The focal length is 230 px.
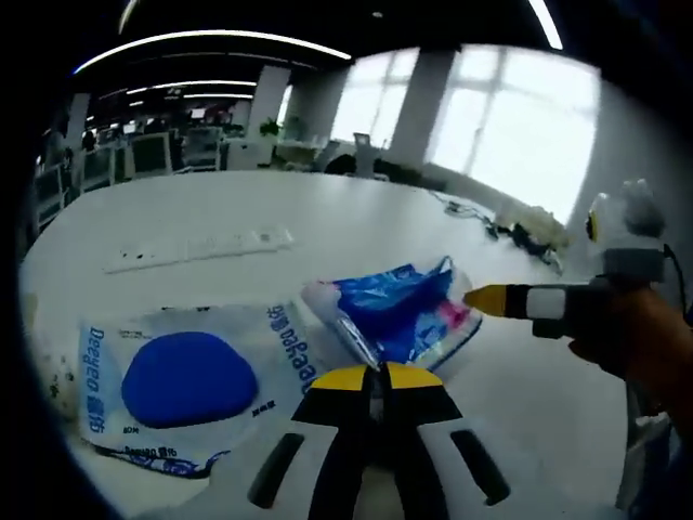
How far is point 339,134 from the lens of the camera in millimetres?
3671

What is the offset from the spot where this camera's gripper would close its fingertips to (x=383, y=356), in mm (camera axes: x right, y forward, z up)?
(11, 8, -4)

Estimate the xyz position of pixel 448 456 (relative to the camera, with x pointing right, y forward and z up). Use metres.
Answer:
(0.021, 0.044, -0.051)

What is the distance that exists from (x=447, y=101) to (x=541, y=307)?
2849mm

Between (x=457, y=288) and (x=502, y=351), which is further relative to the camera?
(x=502, y=351)

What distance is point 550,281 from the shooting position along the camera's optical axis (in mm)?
516

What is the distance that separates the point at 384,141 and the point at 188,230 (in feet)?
10.487

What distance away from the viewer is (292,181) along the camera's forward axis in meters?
0.657

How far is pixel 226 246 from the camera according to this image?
10.52 inches

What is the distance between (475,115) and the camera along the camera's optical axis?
1861mm

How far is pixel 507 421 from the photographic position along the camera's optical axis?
0.144 metres

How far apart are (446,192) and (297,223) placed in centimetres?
228.2

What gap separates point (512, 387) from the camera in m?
0.181

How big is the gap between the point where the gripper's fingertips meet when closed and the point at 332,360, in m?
0.033

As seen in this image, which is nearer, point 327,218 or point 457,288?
point 457,288

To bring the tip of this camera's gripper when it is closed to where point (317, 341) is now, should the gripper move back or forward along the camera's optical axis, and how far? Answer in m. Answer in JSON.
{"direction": "forward", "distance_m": 0.030}

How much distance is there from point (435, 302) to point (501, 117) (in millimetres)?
2463

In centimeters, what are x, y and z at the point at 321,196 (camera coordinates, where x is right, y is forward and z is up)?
(-12.7, 56.6, 18.3)

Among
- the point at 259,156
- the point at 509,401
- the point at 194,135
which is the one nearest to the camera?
the point at 509,401

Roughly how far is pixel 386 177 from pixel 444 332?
1955 mm

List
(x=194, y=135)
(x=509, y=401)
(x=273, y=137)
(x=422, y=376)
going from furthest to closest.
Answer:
(x=273, y=137) → (x=194, y=135) → (x=509, y=401) → (x=422, y=376)

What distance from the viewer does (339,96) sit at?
11.447ft

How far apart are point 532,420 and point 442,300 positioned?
0.161 m

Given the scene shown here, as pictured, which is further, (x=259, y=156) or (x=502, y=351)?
(x=259, y=156)

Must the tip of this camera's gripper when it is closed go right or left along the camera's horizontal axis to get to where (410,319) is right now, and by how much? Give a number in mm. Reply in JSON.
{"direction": "right", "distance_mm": 31}

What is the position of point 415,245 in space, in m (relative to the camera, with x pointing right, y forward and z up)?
(0.086, 0.435, 0.042)

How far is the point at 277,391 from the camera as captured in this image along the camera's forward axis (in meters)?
0.127
